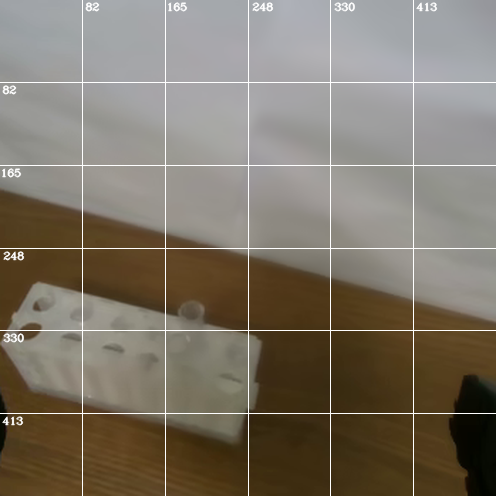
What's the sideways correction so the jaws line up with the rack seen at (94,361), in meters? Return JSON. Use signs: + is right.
{"right_m": -0.10}
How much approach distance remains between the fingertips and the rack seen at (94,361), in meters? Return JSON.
{"value_m": 0.18}
